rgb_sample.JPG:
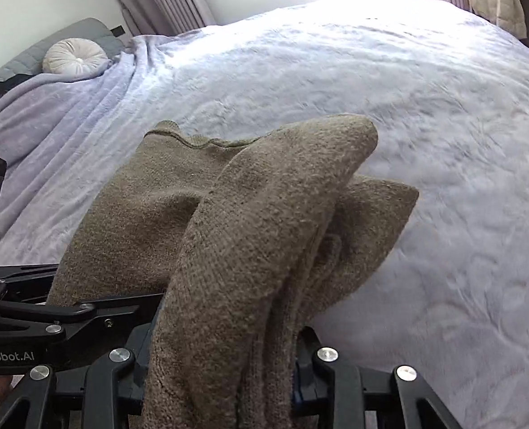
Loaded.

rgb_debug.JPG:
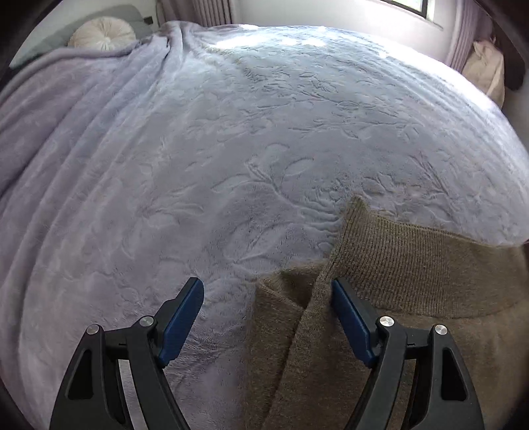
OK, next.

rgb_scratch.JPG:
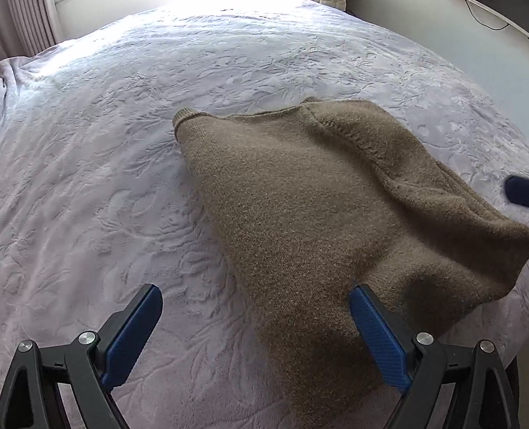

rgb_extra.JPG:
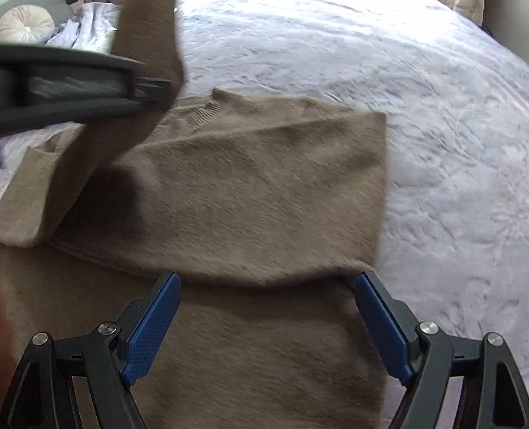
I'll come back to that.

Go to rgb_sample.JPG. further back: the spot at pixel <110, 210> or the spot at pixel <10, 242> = The spot at pixel <10, 242>.
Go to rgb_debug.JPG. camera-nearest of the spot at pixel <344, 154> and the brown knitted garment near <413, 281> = The brown knitted garment near <413, 281>.
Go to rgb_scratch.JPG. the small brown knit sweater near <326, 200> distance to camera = 15 centimeters.
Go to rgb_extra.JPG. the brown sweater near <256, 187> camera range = 17 centimeters.
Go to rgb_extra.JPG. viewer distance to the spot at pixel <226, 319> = 13 centimeters.
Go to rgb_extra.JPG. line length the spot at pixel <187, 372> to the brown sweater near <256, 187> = 12 centimeters.
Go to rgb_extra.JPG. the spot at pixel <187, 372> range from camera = 12 centimeters.
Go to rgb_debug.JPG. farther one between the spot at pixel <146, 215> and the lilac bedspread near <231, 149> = The lilac bedspread near <231, 149>.
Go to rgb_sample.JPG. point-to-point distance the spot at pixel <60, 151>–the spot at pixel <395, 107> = 82 centimeters.
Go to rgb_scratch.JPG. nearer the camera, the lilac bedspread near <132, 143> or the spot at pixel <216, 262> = The spot at pixel <216, 262>.
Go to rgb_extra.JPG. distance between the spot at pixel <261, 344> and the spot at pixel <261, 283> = 3 centimeters.
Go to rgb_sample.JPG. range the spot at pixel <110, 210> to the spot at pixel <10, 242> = 52 centimeters.
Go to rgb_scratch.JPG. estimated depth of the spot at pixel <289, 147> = 19 centimeters.
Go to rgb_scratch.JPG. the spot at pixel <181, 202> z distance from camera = 21 centimeters.
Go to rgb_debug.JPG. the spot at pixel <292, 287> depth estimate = 12 centimeters.
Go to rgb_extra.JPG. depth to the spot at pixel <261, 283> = 14 centimeters.
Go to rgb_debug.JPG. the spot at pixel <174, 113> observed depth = 26 centimeters.
